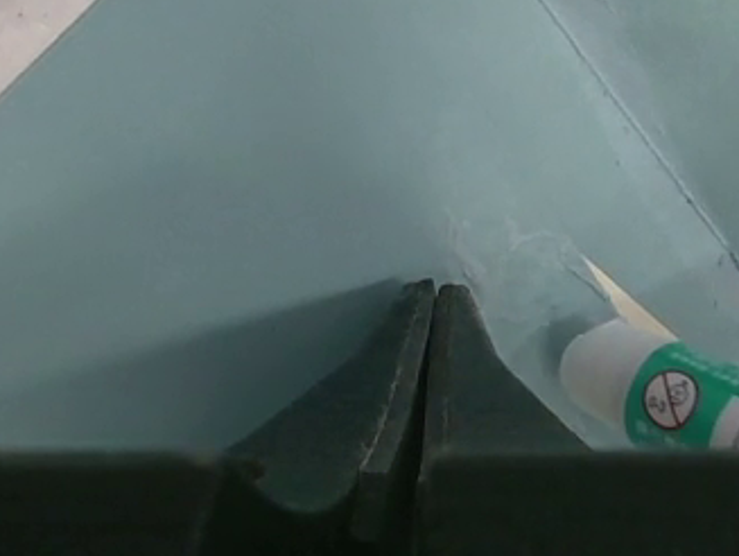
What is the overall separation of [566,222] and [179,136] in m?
0.073

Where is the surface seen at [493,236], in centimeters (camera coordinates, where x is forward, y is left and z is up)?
(15.8, -2.2, 0.8)

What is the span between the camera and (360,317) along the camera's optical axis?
0.151 meters

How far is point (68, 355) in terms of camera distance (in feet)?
0.436

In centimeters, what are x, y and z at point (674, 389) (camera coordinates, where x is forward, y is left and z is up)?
(14.2, -5.0, -1.8)

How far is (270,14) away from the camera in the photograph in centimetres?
13.1

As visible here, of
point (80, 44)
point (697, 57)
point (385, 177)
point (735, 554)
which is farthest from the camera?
point (697, 57)

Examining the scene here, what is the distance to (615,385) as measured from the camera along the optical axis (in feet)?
0.500

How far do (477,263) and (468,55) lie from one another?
0.037 metres

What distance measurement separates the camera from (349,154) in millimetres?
142

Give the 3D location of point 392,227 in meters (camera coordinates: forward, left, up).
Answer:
(0.149, -0.004, 0.009)

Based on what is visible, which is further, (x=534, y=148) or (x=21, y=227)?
(x=534, y=148)

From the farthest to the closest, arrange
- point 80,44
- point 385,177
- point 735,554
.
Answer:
point 385,177 > point 80,44 > point 735,554

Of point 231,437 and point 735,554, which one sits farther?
point 231,437

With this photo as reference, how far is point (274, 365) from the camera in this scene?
0.480 ft

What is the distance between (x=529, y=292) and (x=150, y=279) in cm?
6.9

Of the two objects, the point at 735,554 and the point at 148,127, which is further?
the point at 148,127

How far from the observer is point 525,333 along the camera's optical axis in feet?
0.548

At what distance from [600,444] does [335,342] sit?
6.4 centimetres

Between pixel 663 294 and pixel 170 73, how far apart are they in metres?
0.109

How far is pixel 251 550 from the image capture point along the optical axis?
4.5 centimetres

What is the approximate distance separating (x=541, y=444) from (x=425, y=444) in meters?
0.011

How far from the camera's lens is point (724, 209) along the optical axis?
18.0cm
